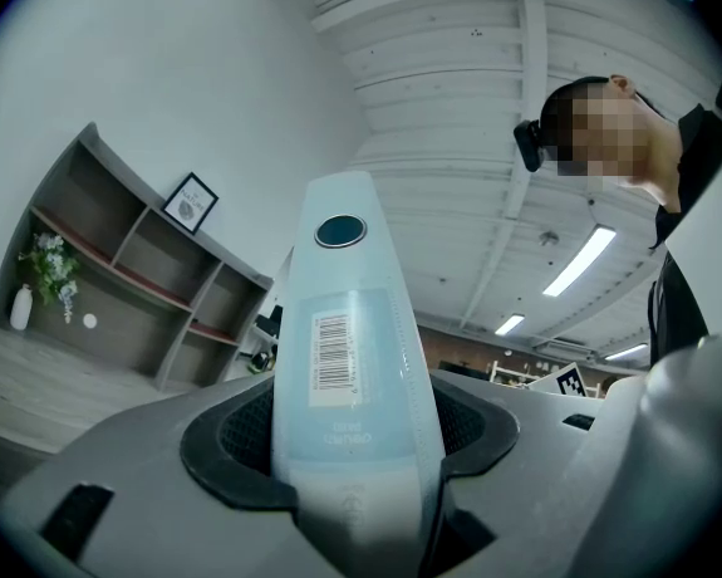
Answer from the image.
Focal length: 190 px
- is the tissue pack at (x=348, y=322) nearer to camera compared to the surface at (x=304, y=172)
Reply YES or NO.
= YES
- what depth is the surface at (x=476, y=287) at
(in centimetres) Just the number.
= 312.2
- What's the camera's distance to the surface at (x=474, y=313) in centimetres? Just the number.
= 404.6
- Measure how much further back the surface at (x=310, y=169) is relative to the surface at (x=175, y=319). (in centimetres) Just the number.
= 45.8
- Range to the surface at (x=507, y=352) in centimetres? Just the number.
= 389.1
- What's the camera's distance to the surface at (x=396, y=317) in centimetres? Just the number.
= 9.8
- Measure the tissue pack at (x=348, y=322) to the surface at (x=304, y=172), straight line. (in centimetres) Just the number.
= 114.3
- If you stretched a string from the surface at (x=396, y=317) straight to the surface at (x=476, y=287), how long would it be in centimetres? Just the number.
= 364.4
